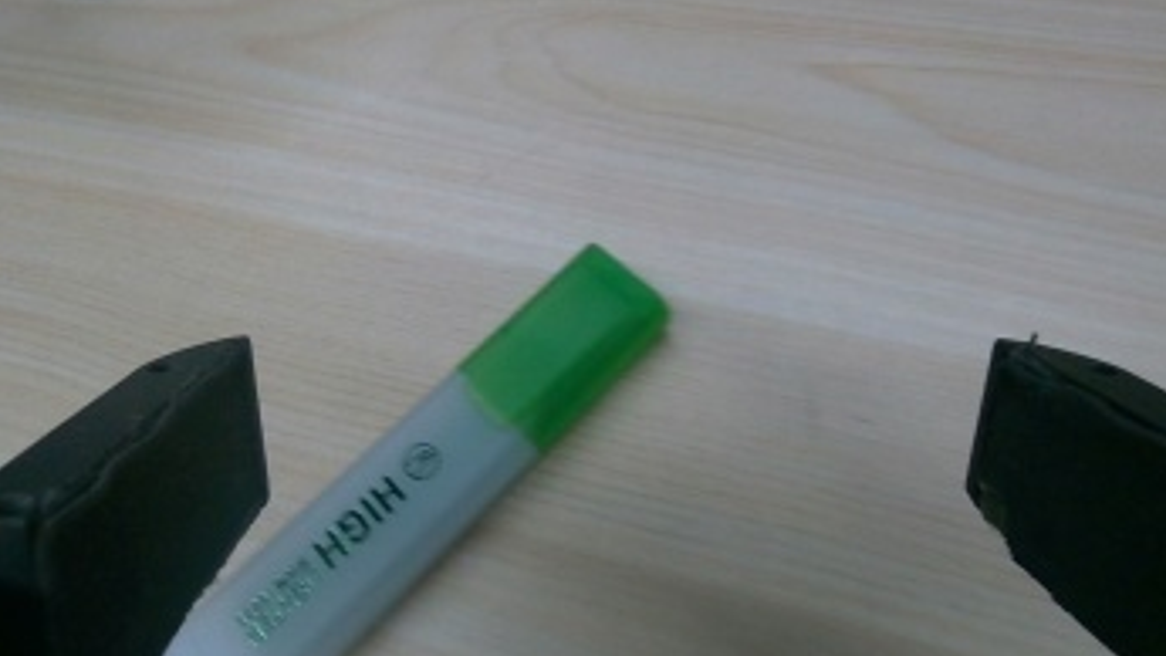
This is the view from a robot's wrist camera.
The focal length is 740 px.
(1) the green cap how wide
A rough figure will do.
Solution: 24 millimetres.
